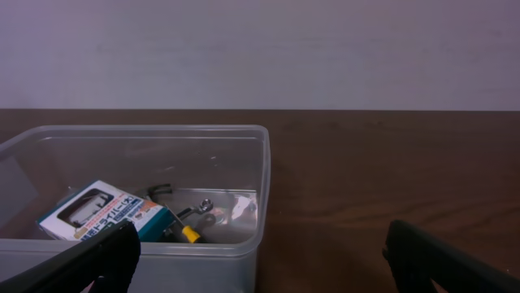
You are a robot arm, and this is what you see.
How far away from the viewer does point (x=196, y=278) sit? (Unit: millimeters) 201 millimetres
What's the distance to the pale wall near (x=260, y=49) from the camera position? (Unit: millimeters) 563 millimetres
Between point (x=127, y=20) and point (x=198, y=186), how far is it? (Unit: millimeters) 417 millimetres
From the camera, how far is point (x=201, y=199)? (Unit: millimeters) 364 millimetres
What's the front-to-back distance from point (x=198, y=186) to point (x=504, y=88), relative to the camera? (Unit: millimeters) 170 millimetres
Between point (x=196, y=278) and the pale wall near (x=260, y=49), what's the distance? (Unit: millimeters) 477 millimetres
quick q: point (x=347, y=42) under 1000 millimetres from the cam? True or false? True
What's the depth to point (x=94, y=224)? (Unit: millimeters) 280 millimetres
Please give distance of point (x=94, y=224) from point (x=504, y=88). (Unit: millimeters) 776 millimetres
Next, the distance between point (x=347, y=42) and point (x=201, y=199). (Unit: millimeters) 424 millimetres
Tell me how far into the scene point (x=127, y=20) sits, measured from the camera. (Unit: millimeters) 558 millimetres
